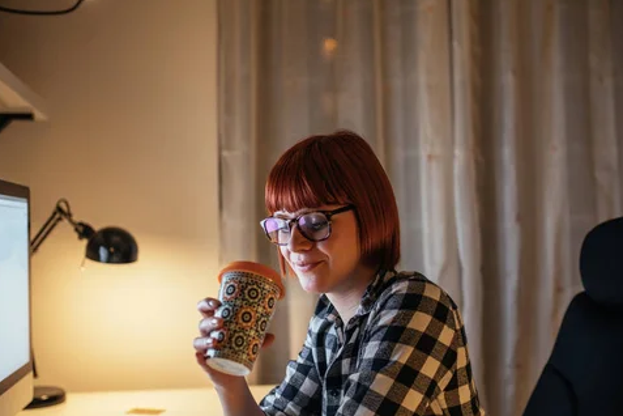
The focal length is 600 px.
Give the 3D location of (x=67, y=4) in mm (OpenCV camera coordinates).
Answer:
(-691, -574, 1721)

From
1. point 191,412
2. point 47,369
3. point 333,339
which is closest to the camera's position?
point 333,339

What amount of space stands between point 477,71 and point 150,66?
953mm

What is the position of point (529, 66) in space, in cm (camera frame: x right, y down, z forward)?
(66, -43, 179)

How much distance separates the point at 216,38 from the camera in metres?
1.74

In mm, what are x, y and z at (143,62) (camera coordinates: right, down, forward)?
(-482, -416, 1732)

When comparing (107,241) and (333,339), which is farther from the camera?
(107,241)

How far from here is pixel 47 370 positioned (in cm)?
167

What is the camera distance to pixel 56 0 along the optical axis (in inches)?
67.7

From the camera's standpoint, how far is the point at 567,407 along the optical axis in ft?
3.68

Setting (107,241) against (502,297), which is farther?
(502,297)

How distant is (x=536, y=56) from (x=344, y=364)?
127 cm

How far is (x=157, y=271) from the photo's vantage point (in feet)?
5.61

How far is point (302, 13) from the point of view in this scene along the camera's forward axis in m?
1.74

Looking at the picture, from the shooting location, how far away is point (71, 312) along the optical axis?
168cm

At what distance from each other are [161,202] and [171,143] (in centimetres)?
17

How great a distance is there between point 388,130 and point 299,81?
0.97 ft

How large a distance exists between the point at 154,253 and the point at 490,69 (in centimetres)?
113

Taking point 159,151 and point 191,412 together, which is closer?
point 191,412

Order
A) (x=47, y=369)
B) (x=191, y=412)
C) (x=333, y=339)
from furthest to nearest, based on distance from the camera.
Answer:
(x=47, y=369) > (x=191, y=412) > (x=333, y=339)

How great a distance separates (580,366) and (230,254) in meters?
0.94

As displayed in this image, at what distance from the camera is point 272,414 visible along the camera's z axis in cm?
106

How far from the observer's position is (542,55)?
1776 millimetres
